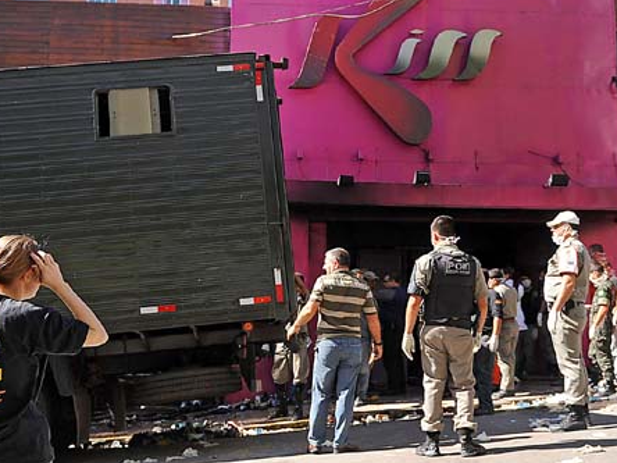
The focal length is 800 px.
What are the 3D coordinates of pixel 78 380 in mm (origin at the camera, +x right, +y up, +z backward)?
(-2279, -1473, -8014)

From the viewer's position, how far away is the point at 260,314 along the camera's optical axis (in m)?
8.08

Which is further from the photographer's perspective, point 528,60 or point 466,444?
point 528,60

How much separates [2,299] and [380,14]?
12.0 metres

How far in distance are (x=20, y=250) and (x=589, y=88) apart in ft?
44.6

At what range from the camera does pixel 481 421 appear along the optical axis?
886 cm

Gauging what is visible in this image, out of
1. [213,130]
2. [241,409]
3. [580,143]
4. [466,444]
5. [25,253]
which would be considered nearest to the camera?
[25,253]

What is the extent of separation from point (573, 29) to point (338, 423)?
34.1ft

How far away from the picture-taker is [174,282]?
316 inches

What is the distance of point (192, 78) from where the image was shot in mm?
8295

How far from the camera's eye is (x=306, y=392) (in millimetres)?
12217

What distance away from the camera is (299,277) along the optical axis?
10153 mm

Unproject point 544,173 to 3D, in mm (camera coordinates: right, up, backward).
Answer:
(4282, 1061, -14512)

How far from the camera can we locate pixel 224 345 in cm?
863

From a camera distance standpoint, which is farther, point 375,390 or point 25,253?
point 375,390

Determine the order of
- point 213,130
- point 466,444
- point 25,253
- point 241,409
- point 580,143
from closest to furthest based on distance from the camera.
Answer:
point 25,253 → point 466,444 → point 213,130 → point 241,409 → point 580,143

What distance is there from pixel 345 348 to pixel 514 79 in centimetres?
875

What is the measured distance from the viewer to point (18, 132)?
8109 millimetres

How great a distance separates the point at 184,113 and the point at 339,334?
2.77 meters

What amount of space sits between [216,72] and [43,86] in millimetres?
1755

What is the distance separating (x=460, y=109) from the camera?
14.4 metres

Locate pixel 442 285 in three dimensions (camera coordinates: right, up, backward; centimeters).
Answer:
(118, -48, -708)

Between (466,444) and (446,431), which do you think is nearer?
(466,444)
